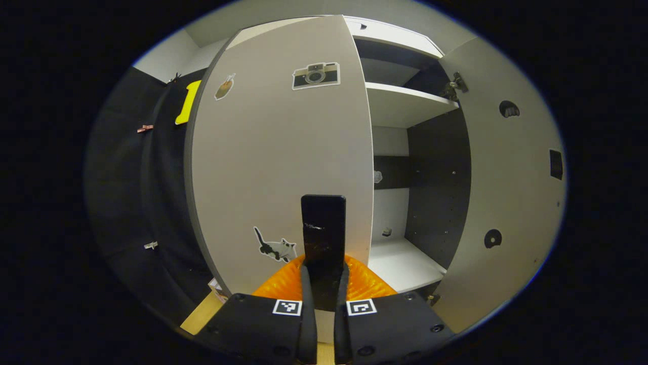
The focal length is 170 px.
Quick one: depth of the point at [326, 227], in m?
Somewhere near 0.104 meters.
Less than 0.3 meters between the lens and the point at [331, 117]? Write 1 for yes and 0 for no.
1
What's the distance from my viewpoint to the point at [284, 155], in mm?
About 150 millimeters from the camera.
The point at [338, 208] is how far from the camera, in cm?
About 10.2 centimeters.
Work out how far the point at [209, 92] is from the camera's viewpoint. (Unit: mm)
The camera is 134 millimeters from the point at [209, 92].
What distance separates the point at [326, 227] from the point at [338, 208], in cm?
The distance is about 1.7 centimeters.
